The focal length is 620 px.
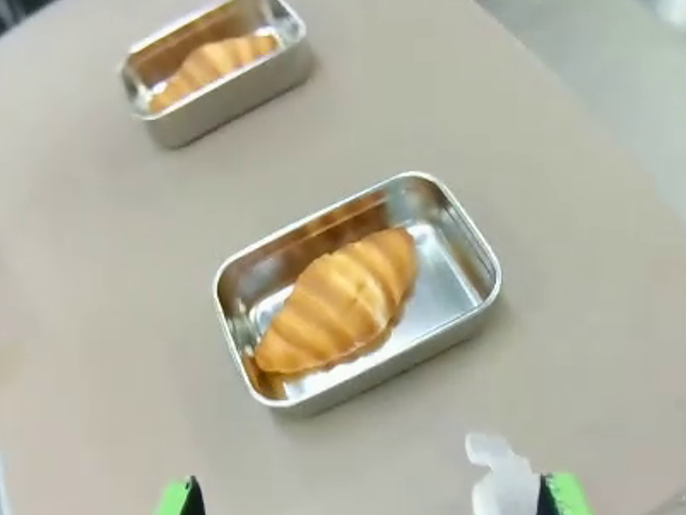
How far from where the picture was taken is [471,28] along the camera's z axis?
0.60 metres

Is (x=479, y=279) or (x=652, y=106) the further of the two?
(x=652, y=106)

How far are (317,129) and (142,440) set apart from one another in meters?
0.32

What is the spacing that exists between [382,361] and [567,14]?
1839mm

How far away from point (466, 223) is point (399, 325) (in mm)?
90

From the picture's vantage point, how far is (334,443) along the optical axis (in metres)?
0.42

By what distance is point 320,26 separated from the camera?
0.65 metres

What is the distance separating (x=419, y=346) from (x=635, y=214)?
0.703 ft

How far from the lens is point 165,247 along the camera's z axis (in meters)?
0.54

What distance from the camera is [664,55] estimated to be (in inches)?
66.52

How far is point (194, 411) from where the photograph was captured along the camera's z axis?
1.481 feet

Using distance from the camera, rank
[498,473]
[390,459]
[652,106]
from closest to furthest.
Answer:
1. [498,473]
2. [390,459]
3. [652,106]

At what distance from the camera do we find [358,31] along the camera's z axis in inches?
24.76

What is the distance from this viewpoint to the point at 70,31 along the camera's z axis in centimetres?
77.3

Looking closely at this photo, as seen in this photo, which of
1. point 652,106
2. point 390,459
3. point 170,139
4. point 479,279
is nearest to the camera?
point 390,459

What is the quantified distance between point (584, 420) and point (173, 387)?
30.6 centimetres

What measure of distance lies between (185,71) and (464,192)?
0.31 metres

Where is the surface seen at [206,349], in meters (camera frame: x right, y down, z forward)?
(-0.108, 0.072, 0.476)

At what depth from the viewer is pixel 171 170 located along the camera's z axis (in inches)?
22.99

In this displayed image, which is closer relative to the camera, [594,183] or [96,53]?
[594,183]

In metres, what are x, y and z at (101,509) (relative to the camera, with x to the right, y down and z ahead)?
(-0.185, 0.191, 0.424)

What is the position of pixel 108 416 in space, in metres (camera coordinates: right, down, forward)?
(-0.189, 0.126, 0.464)

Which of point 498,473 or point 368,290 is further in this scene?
point 368,290
